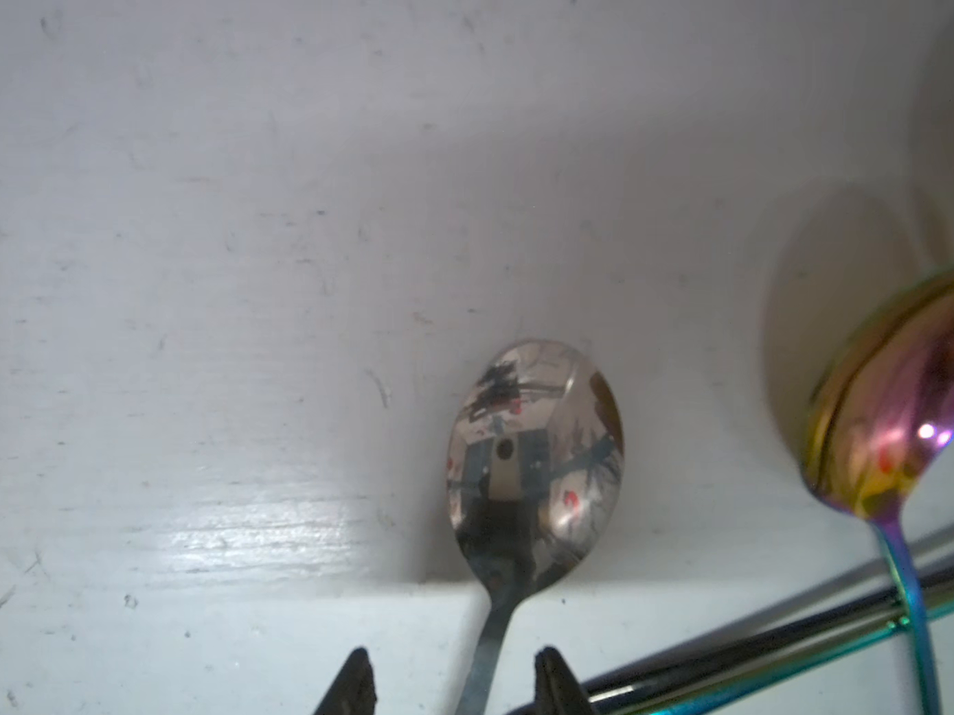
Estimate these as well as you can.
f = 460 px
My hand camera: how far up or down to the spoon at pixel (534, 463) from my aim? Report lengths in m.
up: 0.037
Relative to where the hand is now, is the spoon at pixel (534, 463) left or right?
right
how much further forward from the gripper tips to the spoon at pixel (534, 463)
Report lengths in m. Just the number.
0.017
